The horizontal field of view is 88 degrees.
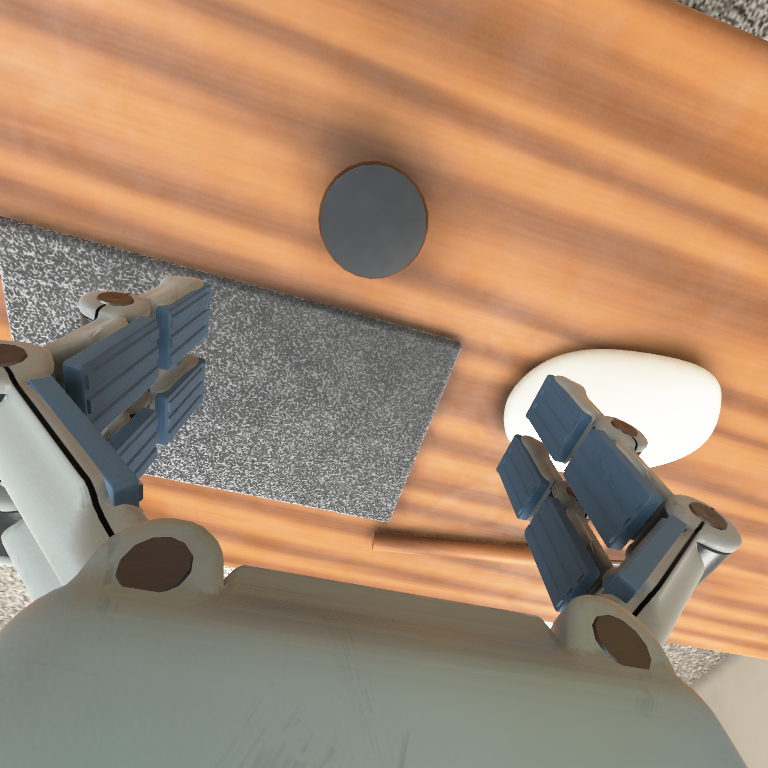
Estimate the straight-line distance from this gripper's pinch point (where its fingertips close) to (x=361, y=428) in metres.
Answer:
0.223

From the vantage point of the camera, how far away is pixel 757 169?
0.278 m

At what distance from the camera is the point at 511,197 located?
0.938ft

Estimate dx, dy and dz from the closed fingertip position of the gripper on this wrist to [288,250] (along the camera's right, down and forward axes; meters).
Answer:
(-0.068, -0.103, 0.154)

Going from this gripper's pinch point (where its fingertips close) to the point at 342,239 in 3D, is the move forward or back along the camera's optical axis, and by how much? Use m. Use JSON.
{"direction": "forward", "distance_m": 0.103}

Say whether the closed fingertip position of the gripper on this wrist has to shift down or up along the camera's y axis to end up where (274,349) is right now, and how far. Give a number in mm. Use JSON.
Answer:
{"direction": "up", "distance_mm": 30}

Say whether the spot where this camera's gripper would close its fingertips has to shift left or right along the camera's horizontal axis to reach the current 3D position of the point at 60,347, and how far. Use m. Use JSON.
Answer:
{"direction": "left", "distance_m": 0.061}

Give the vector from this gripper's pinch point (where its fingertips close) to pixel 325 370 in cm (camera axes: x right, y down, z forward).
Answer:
(-4.5, -1.3, 19.0)

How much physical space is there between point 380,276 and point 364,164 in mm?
65

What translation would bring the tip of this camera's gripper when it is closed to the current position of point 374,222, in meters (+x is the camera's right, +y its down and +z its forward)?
(-0.002, -0.102, 0.098)

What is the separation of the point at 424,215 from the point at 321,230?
0.212ft

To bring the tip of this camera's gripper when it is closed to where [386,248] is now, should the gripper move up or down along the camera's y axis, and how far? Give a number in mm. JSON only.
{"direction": "up", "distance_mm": 88}

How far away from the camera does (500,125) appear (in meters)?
0.265

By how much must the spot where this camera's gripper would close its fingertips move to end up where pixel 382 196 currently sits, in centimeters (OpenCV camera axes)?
(0.3, -11.4, 9.1)

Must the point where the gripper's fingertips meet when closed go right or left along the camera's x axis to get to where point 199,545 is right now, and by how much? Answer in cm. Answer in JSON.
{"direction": "left", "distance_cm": 1.9}

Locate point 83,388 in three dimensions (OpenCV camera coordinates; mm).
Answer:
(-59, 1, 78)

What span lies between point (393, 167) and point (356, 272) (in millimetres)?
65

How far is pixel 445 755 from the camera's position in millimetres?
37

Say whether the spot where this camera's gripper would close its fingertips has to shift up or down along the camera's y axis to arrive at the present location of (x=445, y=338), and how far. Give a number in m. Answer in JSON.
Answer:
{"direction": "up", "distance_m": 0.039}

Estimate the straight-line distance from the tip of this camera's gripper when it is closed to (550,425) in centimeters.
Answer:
6.4
